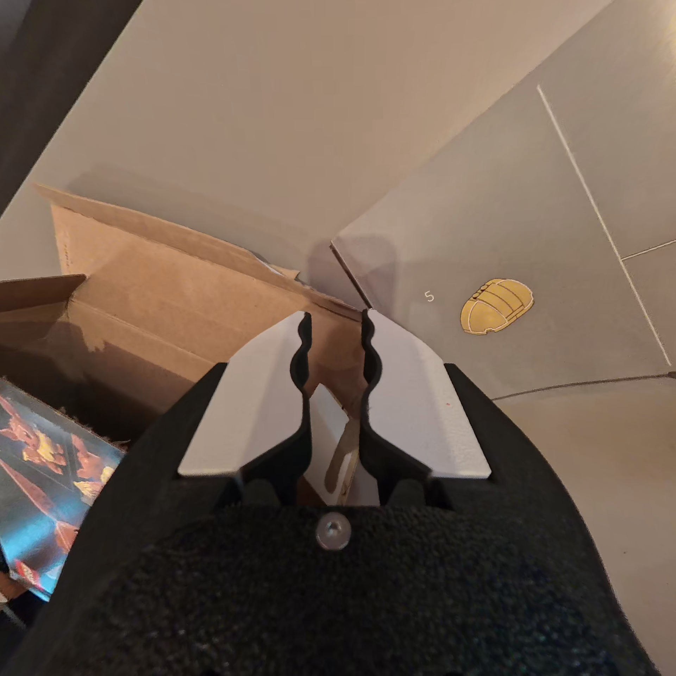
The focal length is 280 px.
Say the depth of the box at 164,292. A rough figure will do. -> 20 cm
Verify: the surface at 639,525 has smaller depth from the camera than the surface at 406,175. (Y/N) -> N
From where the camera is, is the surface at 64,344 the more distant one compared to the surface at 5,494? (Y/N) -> Y
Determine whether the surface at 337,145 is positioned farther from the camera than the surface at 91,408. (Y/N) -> N
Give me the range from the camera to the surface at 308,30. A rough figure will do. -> 13 cm
